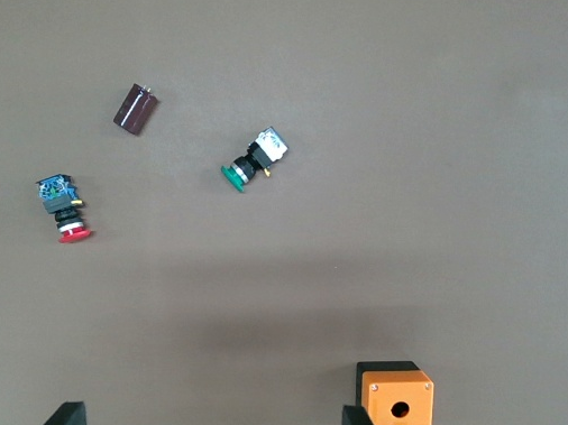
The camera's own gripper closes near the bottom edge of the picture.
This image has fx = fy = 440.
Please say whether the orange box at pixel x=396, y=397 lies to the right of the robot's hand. Yes
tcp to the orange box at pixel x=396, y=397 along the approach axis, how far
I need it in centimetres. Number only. 33.2
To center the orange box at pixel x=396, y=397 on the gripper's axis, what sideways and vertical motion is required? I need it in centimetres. right 19.2; down 14.8
